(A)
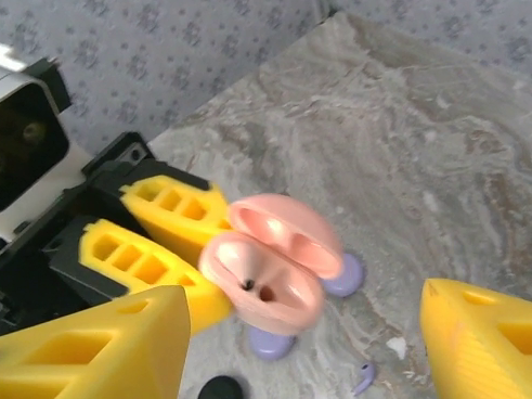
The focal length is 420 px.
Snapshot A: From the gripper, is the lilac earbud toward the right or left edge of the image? right
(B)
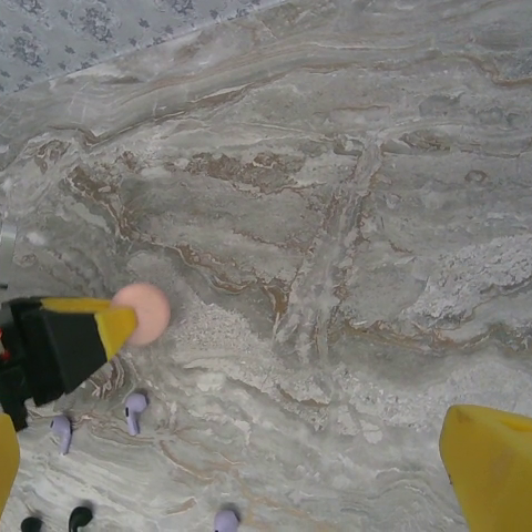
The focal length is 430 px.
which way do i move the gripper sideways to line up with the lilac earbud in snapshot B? left
